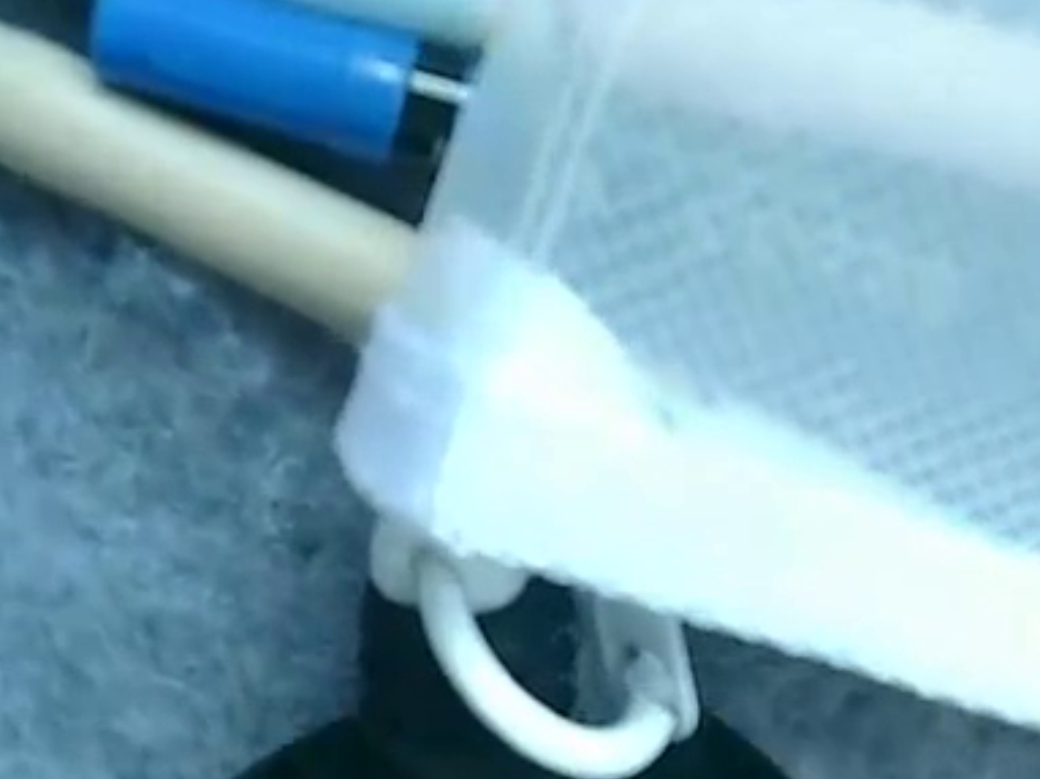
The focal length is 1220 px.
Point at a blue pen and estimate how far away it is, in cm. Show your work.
Pixel: (359, 90)
Edges: (93, 16), (455, 115)
Size in pixels = sqrt((455 - 93)^2 + (115 - 16)^2) = 375 px
Physical size ≈ 3.0 cm
Depth = focal length * physical size / size in pixels = 1220 * 3.0 / 375 = 9.8 cm
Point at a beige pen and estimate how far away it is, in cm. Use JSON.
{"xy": [17, 93], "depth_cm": 10.2}
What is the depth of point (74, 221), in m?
0.110
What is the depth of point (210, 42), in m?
0.098
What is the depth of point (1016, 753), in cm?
11.8
